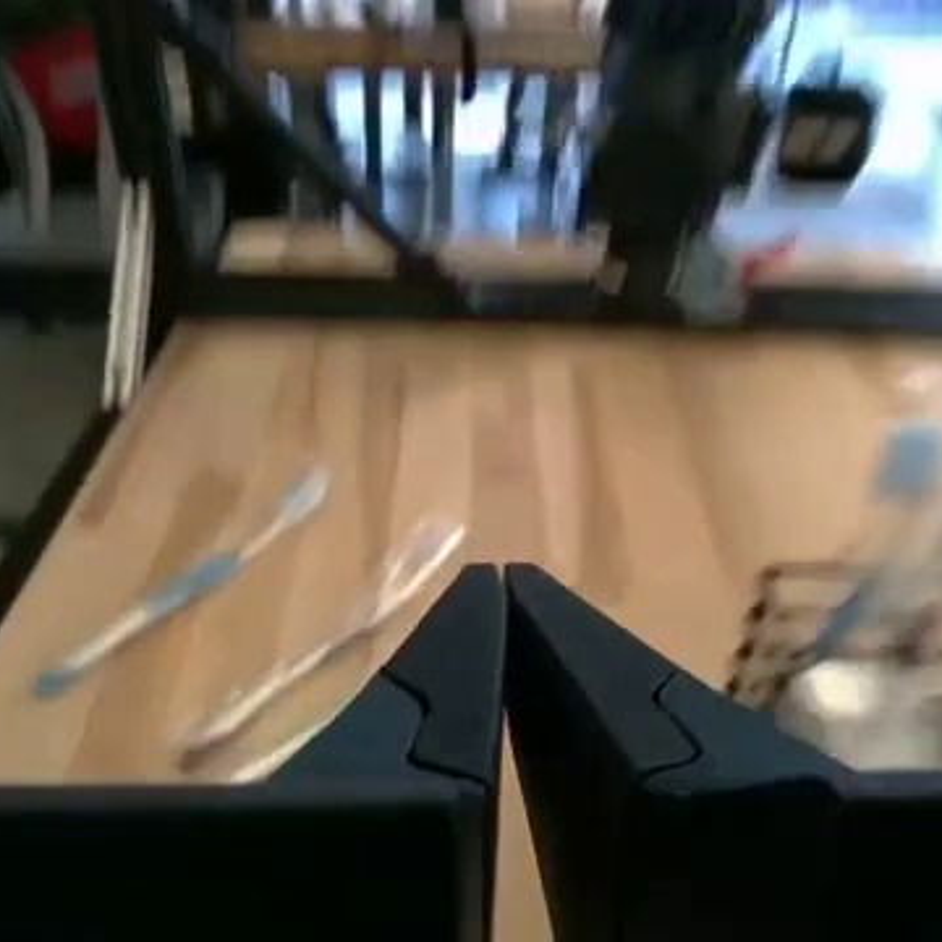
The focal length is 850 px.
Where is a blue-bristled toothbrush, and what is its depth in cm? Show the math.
Pixel: (221, 566)
Edges: (44, 695), (327, 484)
Size in the image = √((327 − 44)² + (695 − 484)²) = 353 px
Physical size ≈ 18.5 cm
Depth = focal length × physical size ÷ size in the image = 850 × 18.5 ÷ 353 = 44.5 cm
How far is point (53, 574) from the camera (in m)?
0.444
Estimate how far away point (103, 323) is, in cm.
66.0
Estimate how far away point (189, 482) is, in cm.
50.8
